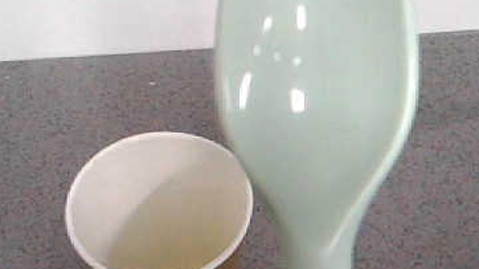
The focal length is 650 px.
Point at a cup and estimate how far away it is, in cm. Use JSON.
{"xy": [160, 204], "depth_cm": 36.5}
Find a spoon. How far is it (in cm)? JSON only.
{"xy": [316, 48], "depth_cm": 11.8}
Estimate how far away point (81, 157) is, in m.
0.47
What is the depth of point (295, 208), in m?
0.12
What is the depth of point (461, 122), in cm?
53.2
